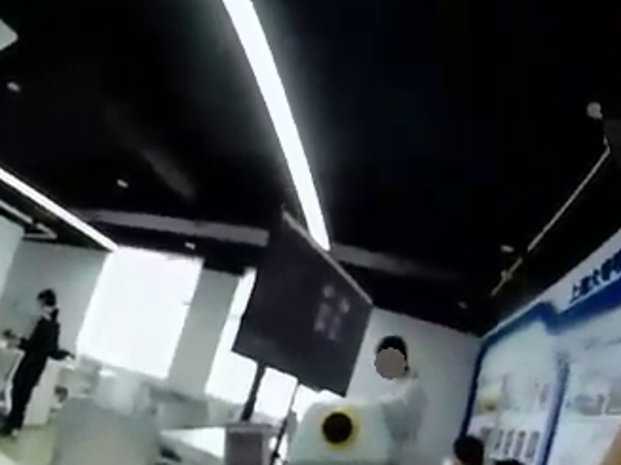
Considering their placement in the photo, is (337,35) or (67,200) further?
(67,200)

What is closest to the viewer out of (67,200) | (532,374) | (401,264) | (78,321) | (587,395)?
(587,395)

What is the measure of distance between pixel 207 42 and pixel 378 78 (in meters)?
0.97

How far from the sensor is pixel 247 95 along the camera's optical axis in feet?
8.45

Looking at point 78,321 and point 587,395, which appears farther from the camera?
point 78,321

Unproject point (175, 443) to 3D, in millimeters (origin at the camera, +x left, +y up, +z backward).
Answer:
(756, -1175, -1949)

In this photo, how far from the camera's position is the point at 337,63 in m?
2.12

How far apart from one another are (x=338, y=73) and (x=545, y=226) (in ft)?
5.90

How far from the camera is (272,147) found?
3089 mm

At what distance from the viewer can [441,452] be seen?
3.72 meters

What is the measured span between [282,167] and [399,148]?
41.61 inches

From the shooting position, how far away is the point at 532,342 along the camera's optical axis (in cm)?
280.0

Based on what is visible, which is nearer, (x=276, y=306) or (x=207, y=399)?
(x=276, y=306)

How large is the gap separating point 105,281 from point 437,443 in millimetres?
4967

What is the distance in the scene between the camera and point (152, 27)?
2027 millimetres

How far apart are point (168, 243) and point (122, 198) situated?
1.22m

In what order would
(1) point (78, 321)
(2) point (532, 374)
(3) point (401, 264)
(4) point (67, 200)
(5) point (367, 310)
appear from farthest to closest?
1. (1) point (78, 321)
2. (4) point (67, 200)
3. (3) point (401, 264)
4. (2) point (532, 374)
5. (5) point (367, 310)

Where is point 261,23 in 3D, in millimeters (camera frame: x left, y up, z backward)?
(160, 889, -1509)

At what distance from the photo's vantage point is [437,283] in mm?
3988

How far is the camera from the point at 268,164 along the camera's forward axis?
331.1 centimetres

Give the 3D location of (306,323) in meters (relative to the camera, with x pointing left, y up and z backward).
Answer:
(0.009, -0.237, -1.031)

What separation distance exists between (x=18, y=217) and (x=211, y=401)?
4.33 meters

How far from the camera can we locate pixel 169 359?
472.4 cm
